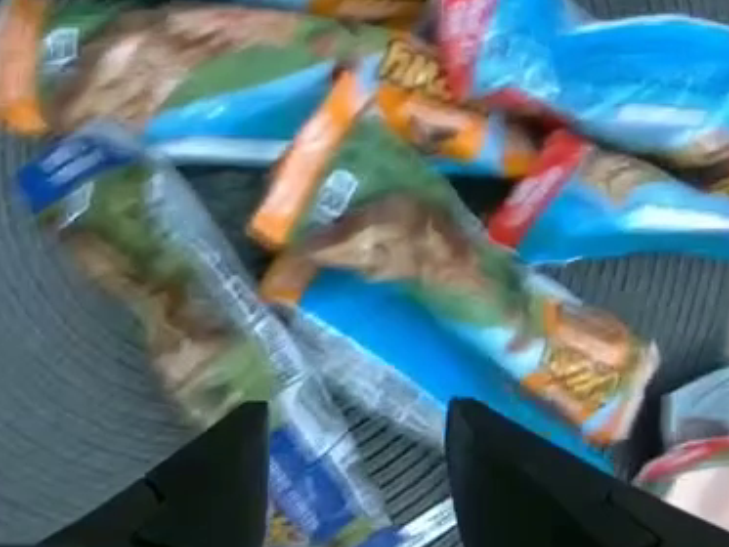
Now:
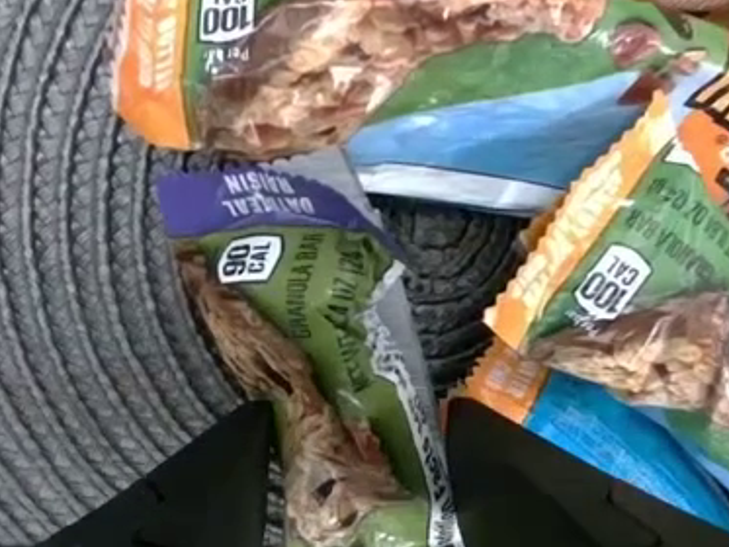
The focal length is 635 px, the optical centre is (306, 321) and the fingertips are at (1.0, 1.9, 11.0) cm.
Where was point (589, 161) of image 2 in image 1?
[305, 118]
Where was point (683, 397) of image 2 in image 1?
[402, 267]
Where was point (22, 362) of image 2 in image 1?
out of view
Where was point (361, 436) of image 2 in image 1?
[194, 304]
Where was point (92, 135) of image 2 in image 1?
out of view
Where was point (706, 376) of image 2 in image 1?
[410, 247]
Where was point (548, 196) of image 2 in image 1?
[291, 141]
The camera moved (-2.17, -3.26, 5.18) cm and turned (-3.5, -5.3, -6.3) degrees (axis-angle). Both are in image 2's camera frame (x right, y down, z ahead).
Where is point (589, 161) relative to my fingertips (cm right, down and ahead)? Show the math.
Match in image 1: (305, 118)
Lens distortion: small
With the camera's turn undone = (305, 118) rotated by (3.5, 5.3, 6.3) degrees = (390, 77)
Parallax in x = 390 - 589 = -199 px
Pixels from centre = 390 - 306 = 84 px
Depth = (focal length * move right - pixels from centre * move ahead) / parallax = (635 * (-2.17) - 84 * 5.18) / (-199) = (-1377.95 - 435.12) / (-199) = -1813.07 / (-199) = 9.1 cm
Right of the camera = (x - centre x) * depth / focal length = (589 - 306) * 9.1 / 635 = 4.1 cm
Down from the camera = (y - centre y) * depth / focal length = (161 - 321) * 9.1 / 635 = -2.3 cm
Offset = (right, down, depth) - fingertips = (4.1, -2.3, 9.1) - (1.0, 1.9, 11.0) = (3.1, -4.2, -1.9) cm
Between the fingers? no
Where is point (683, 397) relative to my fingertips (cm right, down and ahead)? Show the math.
Match in image 1: (402, 267)
Lens distortion: small
With the camera's turn undone = (402, 267) rotated by (3.5, 5.3, 6.3) degrees = (472, 241)
Parallax in x = 472 - 683 = -211 px
Pixels from centre = 472 - 306 = 166 px
Depth = (focal length * move right - pixels from centre * move ahead) / parallax = (635 * (-2.17) - 166 * 5.18) / (-211) = (-1377.95 - 859.88) / (-211) = -2237.83 / (-211) = 10.6 cm
Right of the camera = (x - centre x) * depth / focal length = (683 - 306) * 10.6 / 635 = 6.3 cm
Down from the camera = (y - centre y) * depth / focal length = (397 - 321) * 10.6 / 635 = 1.3 cm
Offset = (right, down, depth) - fingertips = (6.3, 1.3, 10.6) - (1.0, 1.9, 11.0) = (5.3, -0.6, -0.4) cm
Between the fingers? no
